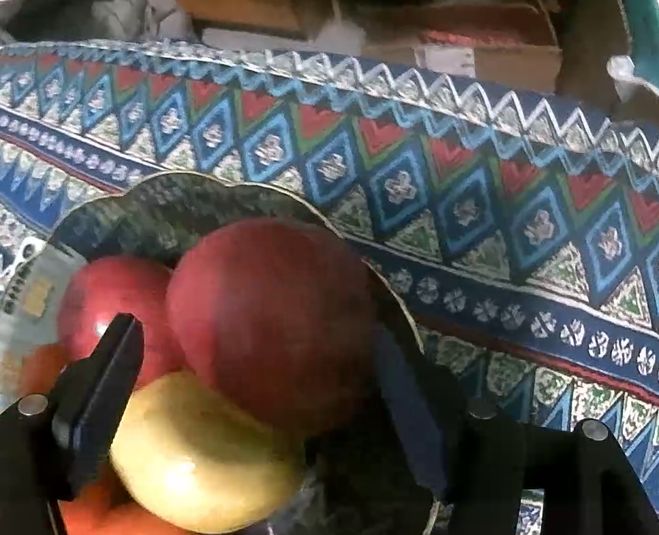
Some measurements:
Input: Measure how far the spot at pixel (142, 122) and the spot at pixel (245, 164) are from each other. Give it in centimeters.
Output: 8.4 cm
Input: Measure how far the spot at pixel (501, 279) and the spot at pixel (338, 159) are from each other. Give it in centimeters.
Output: 9.8 cm
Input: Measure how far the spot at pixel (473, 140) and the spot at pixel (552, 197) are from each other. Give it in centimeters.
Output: 4.7 cm
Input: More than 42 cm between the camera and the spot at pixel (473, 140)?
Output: Nope
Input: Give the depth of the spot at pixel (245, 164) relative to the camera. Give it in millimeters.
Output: 217 mm
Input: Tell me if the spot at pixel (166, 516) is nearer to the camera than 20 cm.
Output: Yep
